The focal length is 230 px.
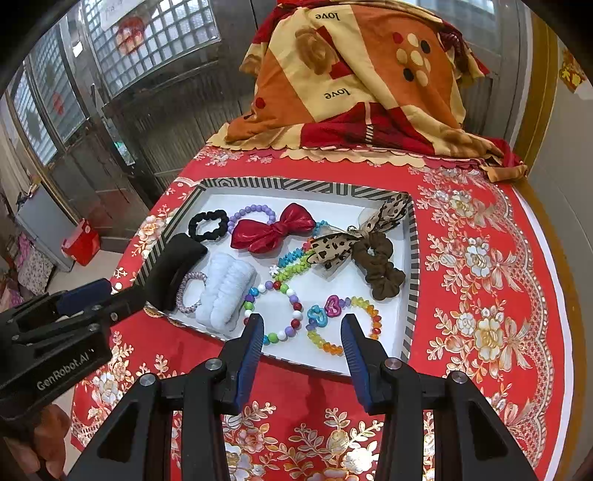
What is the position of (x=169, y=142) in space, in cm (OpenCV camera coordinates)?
(-57.8, -53.7, 79.4)

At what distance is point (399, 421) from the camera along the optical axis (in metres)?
0.048

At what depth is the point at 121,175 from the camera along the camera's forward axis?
87.4 centimetres

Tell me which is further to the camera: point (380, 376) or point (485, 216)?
point (485, 216)

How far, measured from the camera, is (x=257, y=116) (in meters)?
0.465

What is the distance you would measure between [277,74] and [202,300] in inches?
20.02

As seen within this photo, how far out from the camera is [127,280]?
0.977 ft

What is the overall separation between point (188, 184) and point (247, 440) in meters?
0.453

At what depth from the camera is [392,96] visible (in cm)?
35.0

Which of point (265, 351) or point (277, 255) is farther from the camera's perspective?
point (277, 255)

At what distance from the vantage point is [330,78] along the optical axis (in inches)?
15.49

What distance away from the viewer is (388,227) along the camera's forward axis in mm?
274

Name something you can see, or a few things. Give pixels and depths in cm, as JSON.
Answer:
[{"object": "draped patterned cloth", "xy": [355, 74], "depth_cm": 37.0}]

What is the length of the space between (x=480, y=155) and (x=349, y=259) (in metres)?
0.417

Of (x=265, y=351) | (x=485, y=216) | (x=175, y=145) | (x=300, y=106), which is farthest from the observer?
(x=175, y=145)

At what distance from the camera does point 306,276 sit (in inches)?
10.25

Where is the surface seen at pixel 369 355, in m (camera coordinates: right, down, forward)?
(0.028, 0.037, 0.082)

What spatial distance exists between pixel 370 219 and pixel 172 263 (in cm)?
25.5
